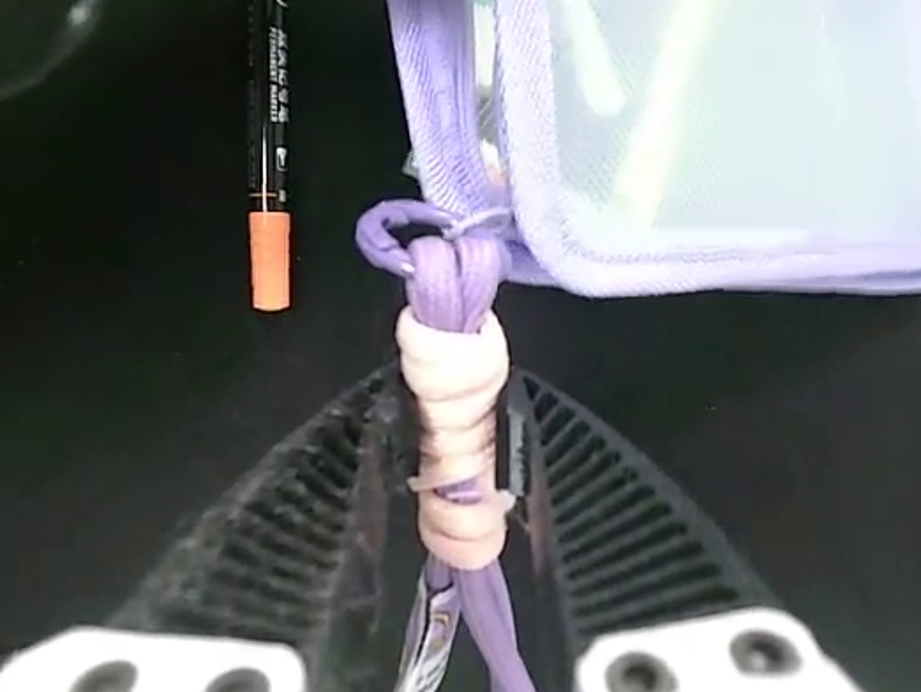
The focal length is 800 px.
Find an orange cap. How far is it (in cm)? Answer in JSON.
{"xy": [269, 226], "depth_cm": 21.0}
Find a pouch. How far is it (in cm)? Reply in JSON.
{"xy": [775, 59], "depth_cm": 25.0}
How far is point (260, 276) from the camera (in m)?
0.21
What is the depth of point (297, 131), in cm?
22.1
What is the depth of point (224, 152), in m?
0.22
